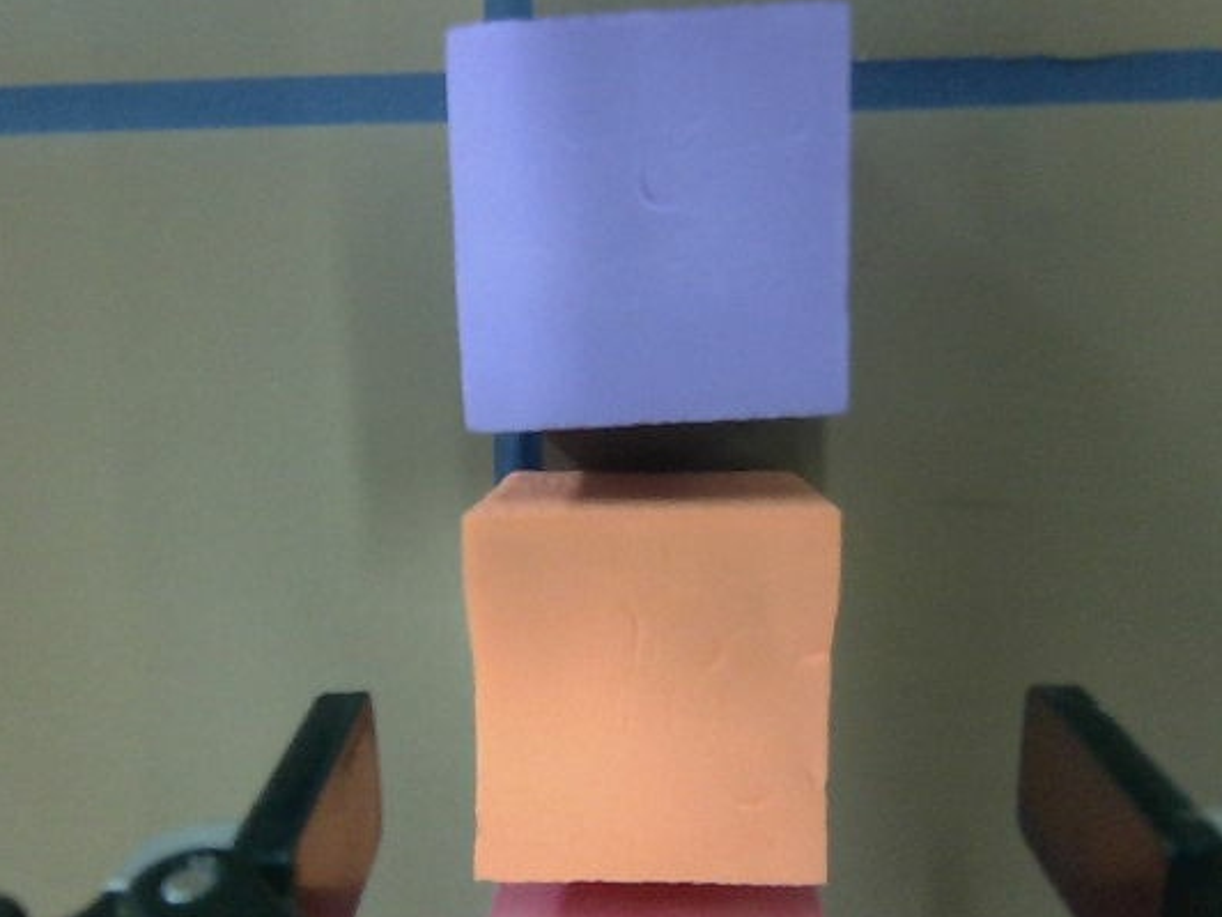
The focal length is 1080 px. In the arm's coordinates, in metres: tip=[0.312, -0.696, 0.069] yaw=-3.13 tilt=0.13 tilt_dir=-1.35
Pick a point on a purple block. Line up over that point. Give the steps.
Purple block: pixel (651, 159)
Where the gripper would land: (696, 691)
Gap right in the image ≈ -0.006 m
Gap up in the image ≈ 0.083 m
Image right, in the arm's axes = (cos(yaw), sin(yaw)) = (cos(-3.13), sin(-3.13)) = (-1.000, -0.012)
Image up, in the arm's axes = (-sin(yaw), cos(yaw)) = (0.012, -1.000)
Move = gap right × image right + gap up × image up = -0.006 × (-1.000, -0.012) + 0.083 × (0.012, -1.000) = (0.007, -0.083) m
Goal = tip + move = (0.312, -0.696) + (0.007, -0.083) = (0.319, -0.779) m
Distance to move = √(0.007² + (-0.083)²) = 0.083 m
Lined up before moving (within 0.02 m)? 0.083 ≥ 0.02, so no
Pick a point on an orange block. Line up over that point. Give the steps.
Orange block: pixel (655, 610)
Where the gripper would land: (696, 691)
Gap right in the image ≈ -0.006 m
Gap up in the image ≈ 0.014 m
Image right, in the arm's axes = (cos(yaw), sin(yaw)) = (cos(-3.13), sin(-3.13)) = (-1.000, -0.012)
Image up, in the arm's axes = (-sin(yaw), cos(yaw)) = (0.012, -1.000)
Move = gap right × image right + gap up × image up = -0.006 × (-1.000, -0.012) + 0.014 × (0.012, -1.000) = (0.006, -0.014) m
Goal = tip + move = (0.312, -0.696) + (0.006, -0.014) = (0.318, -0.710) m
Distance to move = √(0.006² + (-0.014)²) = 0.015 m
Lined up before moving (within 0.02 m)? 0.015 < 0.02, so yes
